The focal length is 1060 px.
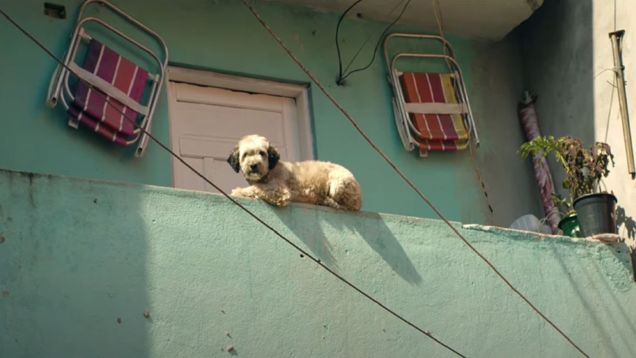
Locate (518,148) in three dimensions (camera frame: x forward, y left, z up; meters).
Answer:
(10.35, -1.96, 0.30)

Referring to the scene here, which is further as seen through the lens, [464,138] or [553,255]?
[464,138]

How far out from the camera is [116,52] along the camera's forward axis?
342 inches

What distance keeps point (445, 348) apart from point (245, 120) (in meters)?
2.94

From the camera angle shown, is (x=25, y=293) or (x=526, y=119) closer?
(x=25, y=293)

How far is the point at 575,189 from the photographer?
894 centimetres

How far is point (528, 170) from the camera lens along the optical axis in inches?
403

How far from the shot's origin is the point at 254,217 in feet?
23.3

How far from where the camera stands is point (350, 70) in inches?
384

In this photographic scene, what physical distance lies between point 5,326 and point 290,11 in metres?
4.68

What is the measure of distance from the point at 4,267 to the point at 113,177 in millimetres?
2248

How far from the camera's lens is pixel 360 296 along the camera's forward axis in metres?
7.30

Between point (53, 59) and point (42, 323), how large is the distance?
9.96 feet

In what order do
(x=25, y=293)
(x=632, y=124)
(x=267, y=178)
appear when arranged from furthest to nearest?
(x=632, y=124) → (x=267, y=178) → (x=25, y=293)

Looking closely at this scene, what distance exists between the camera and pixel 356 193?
25.1 ft

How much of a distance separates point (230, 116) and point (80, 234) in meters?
3.01

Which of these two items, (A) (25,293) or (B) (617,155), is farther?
(B) (617,155)

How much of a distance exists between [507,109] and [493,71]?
1.38ft

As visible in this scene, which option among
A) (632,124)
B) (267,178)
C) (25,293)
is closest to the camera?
(25,293)

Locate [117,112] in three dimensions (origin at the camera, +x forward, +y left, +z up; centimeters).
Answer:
(845, 160, 54)

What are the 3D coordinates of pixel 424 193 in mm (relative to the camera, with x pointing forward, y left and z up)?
(9531, -959, -130)

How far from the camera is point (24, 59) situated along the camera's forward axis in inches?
324

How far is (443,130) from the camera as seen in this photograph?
9781mm
